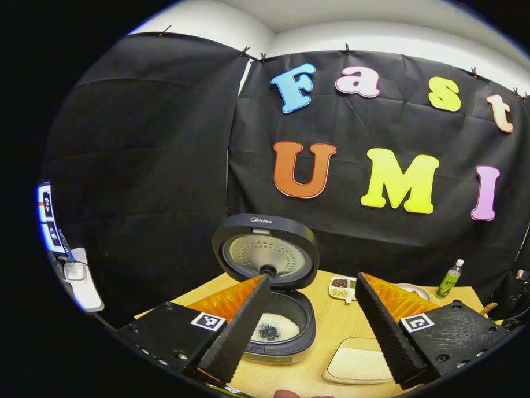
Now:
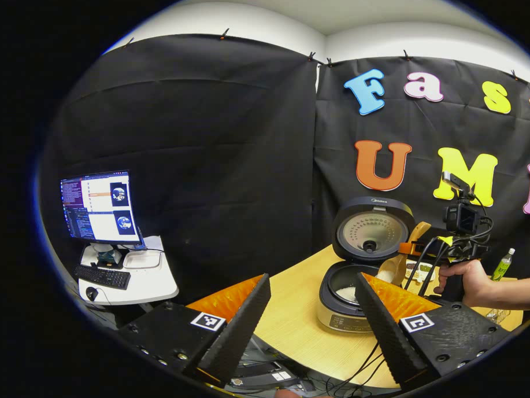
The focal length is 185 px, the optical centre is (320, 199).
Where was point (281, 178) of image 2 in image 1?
[192, 185]
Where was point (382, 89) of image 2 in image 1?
[311, 84]
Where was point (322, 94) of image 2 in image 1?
[246, 91]
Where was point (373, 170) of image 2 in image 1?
[292, 175]
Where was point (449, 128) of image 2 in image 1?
[382, 127]
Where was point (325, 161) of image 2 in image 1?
[241, 165]
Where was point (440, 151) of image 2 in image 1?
[370, 152]
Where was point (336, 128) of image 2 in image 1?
[255, 128]
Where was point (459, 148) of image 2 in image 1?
[393, 149]
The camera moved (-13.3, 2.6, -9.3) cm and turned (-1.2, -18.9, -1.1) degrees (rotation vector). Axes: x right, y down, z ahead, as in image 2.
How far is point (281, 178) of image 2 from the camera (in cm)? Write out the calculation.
Same point in image 1: (192, 185)
Lens distortion: too large to triangulate
Depth by eye ≈ 98.0 cm
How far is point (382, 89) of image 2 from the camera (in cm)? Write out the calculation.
Same point in image 1: (311, 84)
Lens distortion: too large to triangulate
Depth by eye ≈ 84.8 cm
